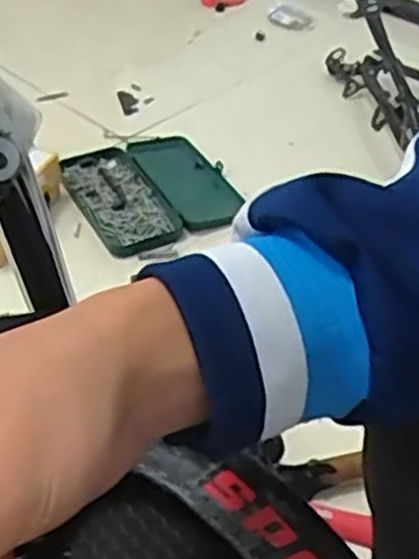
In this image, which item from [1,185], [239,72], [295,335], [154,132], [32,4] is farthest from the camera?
[32,4]

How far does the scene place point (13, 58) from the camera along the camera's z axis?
4.991 feet

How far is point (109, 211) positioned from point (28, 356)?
3.362 ft

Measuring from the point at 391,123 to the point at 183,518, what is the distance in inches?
46.71

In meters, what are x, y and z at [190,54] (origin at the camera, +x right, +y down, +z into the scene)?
(-0.043, -0.487, 1.681)

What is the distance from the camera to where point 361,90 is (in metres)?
1.52

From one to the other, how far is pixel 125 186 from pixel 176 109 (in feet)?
0.95

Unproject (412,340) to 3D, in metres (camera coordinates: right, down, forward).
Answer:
(0.065, 0.019, 0.253)

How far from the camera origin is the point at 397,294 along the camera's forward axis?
0.824 feet

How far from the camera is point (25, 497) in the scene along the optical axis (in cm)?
18.1

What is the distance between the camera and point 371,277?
0.818 feet

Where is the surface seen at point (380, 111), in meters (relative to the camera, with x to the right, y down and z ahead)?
(0.316, -0.311, 1.454)

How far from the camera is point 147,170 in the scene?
4.267 ft

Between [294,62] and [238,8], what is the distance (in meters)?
0.29

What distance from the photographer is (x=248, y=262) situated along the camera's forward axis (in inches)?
9.97

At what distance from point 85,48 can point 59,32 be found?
89 millimetres

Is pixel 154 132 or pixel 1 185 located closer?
pixel 1 185

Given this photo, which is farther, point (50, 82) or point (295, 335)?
point (50, 82)

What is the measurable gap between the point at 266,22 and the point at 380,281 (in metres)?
1.61

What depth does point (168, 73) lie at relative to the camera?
1.60 m

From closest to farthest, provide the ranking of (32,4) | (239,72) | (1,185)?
(1,185) → (239,72) → (32,4)

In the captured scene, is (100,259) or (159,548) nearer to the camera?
(159,548)

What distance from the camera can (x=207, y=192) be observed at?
126.5 cm
